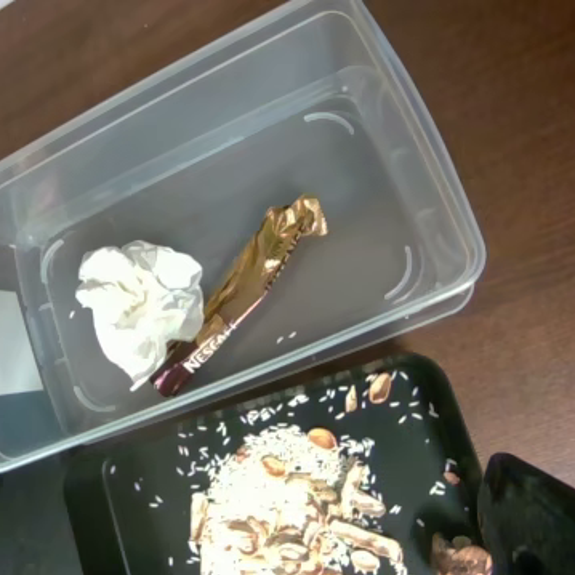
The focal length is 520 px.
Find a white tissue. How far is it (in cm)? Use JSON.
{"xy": [140, 290], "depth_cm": 35.5}
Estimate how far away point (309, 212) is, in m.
0.357
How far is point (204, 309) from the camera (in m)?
0.369
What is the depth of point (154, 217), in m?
0.411
